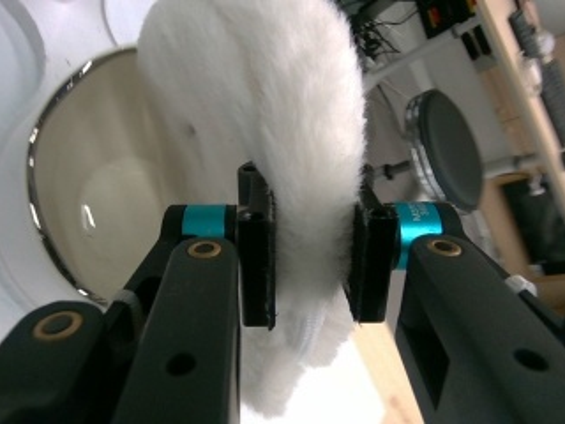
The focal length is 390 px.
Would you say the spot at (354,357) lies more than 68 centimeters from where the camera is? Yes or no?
No
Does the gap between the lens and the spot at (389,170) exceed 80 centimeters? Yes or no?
Yes
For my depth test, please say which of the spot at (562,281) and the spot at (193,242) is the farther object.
The spot at (562,281)
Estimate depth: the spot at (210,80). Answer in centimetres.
Around 11.5 centimeters
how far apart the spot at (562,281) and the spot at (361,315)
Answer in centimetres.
Around 272.2 centimeters
